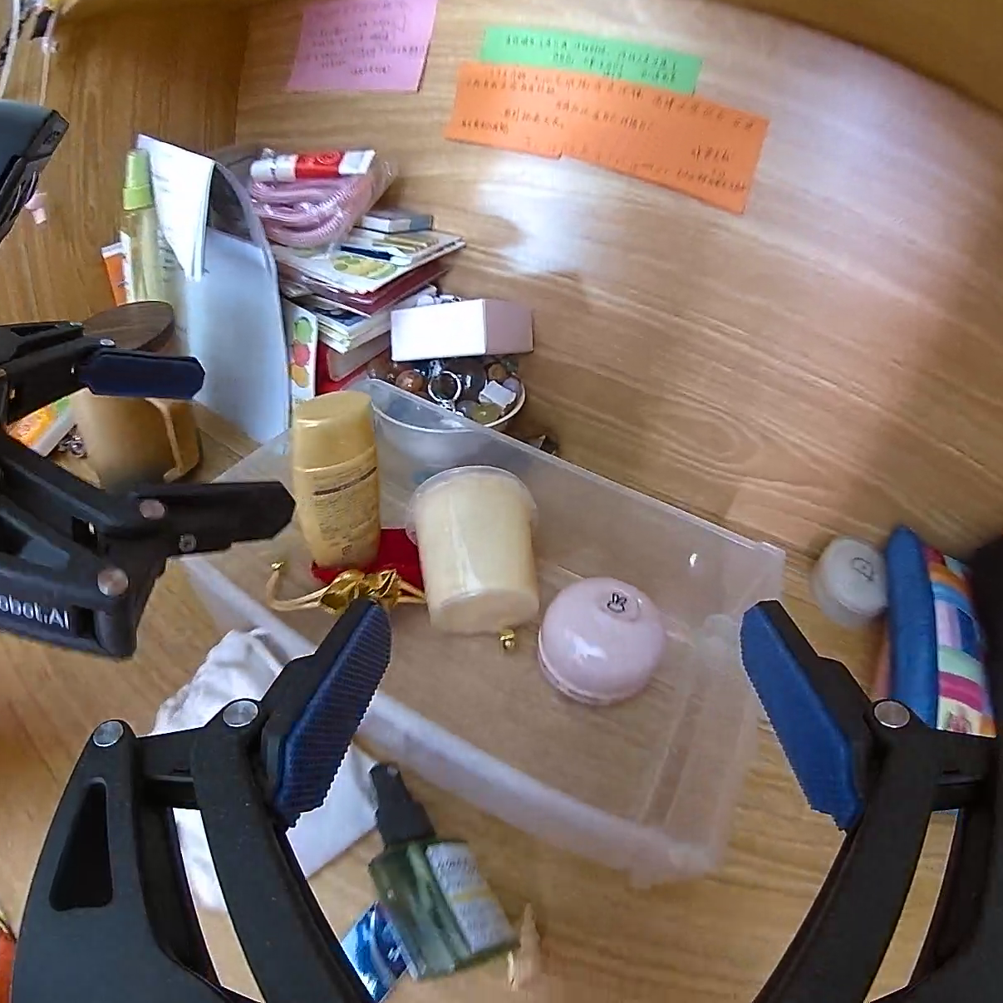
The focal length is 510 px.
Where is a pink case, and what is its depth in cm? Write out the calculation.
Location: (601, 638)
Opposite edges: (544, 613), (655, 669)
Apparent span = sqrt((655 - 544)^2 + (669 - 613)^2) = 124 px
True span: about 5.8 cm
Depth = focal length * true span / apparent span = 510 * 5.8 / 124 = 23.9 cm
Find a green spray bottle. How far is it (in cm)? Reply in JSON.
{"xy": [439, 896], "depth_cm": 12.2}
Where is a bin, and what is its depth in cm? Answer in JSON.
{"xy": [730, 563], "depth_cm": 24.8}
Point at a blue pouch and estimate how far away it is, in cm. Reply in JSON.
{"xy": [929, 638], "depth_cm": 22.5}
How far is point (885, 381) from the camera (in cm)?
27.2
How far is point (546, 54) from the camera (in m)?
0.23
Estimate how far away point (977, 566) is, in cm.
25.5
